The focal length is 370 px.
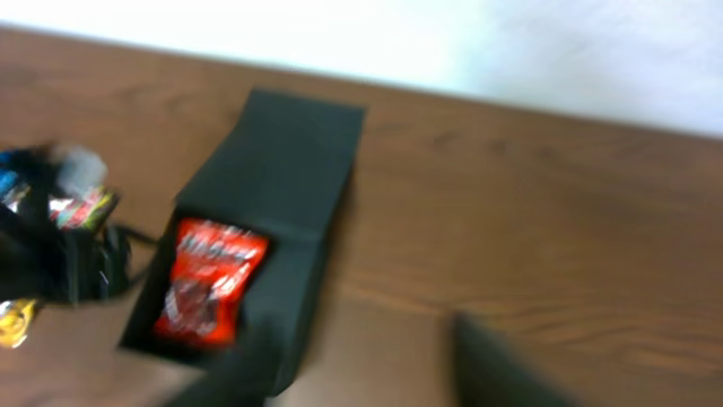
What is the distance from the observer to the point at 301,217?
464mm

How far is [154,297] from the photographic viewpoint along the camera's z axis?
0.454 m

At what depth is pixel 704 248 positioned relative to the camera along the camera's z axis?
0.502 meters

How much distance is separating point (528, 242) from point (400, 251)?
0.180 metres

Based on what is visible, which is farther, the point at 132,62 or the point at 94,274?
the point at 132,62

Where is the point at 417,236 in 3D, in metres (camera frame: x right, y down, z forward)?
(0.085, 0.050, 0.525)

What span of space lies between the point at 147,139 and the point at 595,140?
2.339 ft

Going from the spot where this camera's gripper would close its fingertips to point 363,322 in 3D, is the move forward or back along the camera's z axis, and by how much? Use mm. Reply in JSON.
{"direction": "forward", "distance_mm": 395}

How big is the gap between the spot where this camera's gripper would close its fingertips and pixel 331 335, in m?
0.419

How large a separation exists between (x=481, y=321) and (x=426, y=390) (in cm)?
11.4

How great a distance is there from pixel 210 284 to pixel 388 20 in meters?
0.430

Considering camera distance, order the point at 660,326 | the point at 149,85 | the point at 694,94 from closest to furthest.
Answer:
the point at 660,326
the point at 694,94
the point at 149,85

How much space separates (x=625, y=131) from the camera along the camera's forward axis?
56.5 cm

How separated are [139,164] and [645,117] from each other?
797mm

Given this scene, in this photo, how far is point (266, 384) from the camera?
0.087m

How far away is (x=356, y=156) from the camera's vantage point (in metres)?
0.571

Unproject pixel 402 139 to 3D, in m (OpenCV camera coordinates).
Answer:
(0.070, -0.097, 0.577)

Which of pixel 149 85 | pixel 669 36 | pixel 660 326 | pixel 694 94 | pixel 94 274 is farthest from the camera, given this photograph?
pixel 149 85

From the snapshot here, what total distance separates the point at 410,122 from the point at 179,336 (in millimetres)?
448

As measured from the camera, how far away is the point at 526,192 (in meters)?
0.539

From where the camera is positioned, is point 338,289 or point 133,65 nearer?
point 338,289

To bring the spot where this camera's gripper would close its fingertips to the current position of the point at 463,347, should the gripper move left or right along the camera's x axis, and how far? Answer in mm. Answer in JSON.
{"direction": "right", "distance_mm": 22}

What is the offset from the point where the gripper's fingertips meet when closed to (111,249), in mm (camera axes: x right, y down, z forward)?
(-208, 5, 212)

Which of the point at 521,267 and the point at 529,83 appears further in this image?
the point at 529,83

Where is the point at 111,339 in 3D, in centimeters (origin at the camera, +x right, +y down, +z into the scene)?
(-33.7, 18.8, 49.5)

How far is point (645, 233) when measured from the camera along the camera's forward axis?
1.680ft

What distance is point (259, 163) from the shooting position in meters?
0.532
